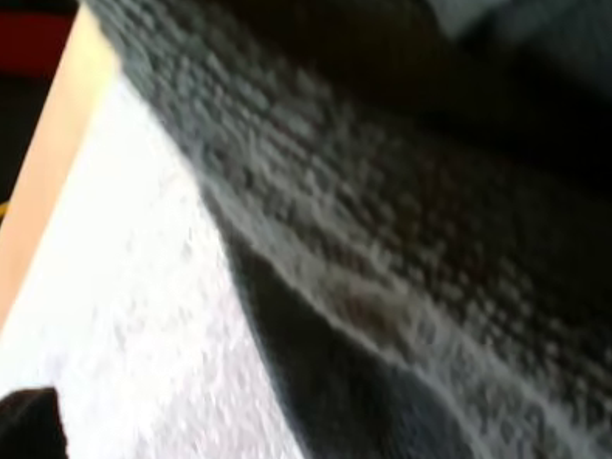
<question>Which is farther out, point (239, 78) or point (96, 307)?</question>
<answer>point (96, 307)</answer>
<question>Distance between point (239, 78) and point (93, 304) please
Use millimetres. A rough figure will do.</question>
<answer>311</answer>
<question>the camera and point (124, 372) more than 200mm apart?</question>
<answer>Yes.</answer>
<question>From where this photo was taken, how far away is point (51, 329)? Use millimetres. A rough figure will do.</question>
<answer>472</answer>
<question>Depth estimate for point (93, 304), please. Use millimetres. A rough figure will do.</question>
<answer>418</answer>
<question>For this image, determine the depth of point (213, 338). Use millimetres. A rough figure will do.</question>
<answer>317</answer>
